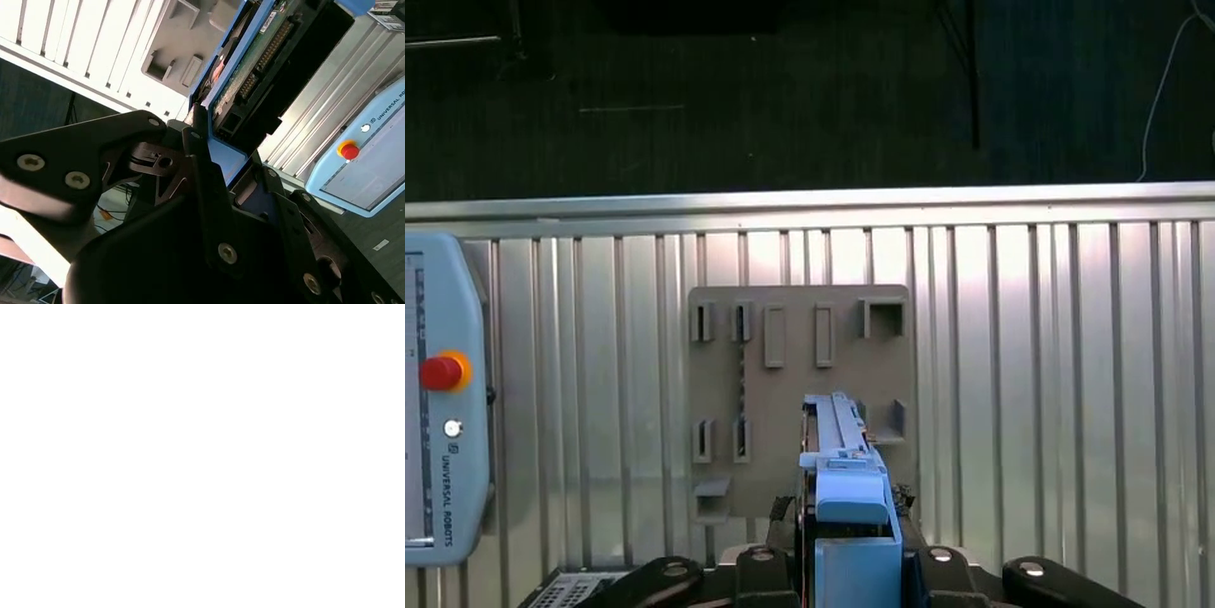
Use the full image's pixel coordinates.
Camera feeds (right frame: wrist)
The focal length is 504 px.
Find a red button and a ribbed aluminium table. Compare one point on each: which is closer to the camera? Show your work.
Red button: at (440, 372), depth ≈ 41.3 cm
Ribbed aluminium table: at (1039, 378), depth ≈ 47.9 cm
Compare the depths: 41.3 < 47.9
Closer: red button
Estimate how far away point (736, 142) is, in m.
1.27
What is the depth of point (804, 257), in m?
0.48
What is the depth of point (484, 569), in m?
0.47
